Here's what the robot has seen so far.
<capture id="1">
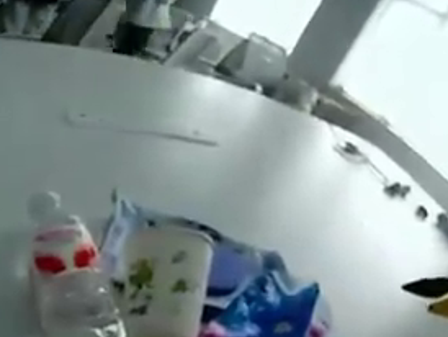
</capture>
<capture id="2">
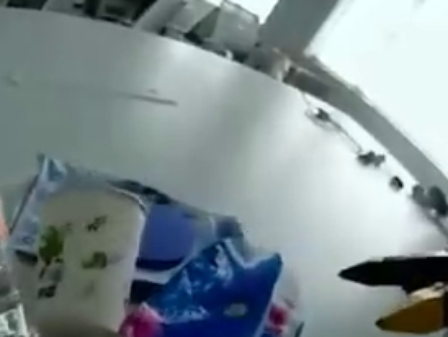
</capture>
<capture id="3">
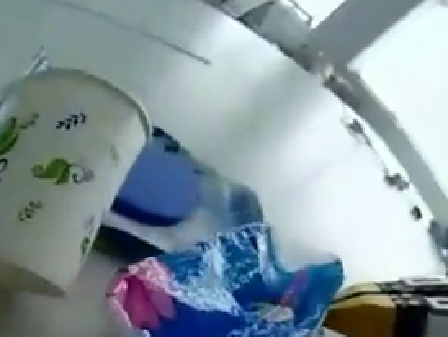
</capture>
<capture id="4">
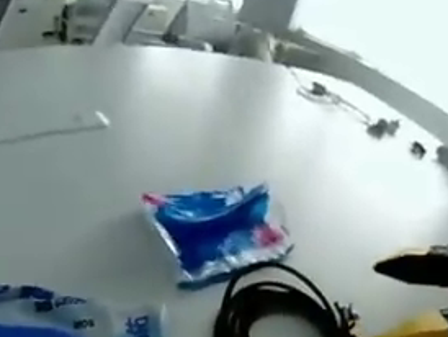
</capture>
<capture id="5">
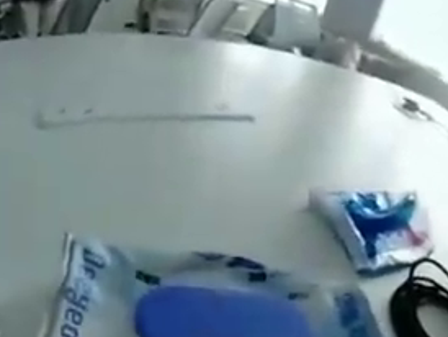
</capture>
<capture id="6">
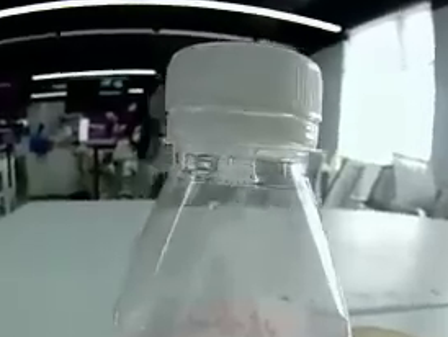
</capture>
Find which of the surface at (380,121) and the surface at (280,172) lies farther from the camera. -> the surface at (380,121)
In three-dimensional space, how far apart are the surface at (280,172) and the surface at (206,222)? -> 1.7 centimetres
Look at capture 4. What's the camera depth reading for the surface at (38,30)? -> 259.7 centimetres
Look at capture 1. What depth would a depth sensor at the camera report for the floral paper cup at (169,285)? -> 22.6 centimetres
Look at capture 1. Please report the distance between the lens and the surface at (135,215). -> 35.2 centimetres
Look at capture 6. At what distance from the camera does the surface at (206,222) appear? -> 6.5 centimetres
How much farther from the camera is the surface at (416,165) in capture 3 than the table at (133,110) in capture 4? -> 164.9 centimetres
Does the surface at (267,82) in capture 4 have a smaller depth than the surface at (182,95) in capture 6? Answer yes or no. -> no
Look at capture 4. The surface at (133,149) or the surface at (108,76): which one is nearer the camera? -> the surface at (133,149)
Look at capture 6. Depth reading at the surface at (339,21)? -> 429.8 centimetres
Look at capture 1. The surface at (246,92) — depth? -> 136.8 centimetres
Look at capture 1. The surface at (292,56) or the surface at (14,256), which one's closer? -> the surface at (14,256)
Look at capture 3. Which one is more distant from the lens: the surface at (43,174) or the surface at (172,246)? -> the surface at (172,246)
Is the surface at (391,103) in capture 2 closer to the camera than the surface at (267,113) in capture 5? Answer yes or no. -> no
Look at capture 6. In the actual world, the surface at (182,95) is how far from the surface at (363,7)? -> 453.7 centimetres
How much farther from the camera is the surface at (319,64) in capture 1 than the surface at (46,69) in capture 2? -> 256.8 centimetres
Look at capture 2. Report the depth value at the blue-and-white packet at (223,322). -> 20.7 centimetres
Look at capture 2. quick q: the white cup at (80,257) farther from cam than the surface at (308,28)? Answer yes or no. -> no
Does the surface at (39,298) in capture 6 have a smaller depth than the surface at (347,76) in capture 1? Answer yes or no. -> yes
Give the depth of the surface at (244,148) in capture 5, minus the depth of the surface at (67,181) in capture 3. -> 30.6 centimetres
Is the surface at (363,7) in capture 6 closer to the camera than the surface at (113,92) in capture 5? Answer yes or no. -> no
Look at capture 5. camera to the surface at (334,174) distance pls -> 42.7 centimetres
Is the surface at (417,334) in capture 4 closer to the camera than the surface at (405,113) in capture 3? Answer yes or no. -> yes
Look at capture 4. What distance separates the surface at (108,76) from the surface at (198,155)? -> 36.1 centimetres
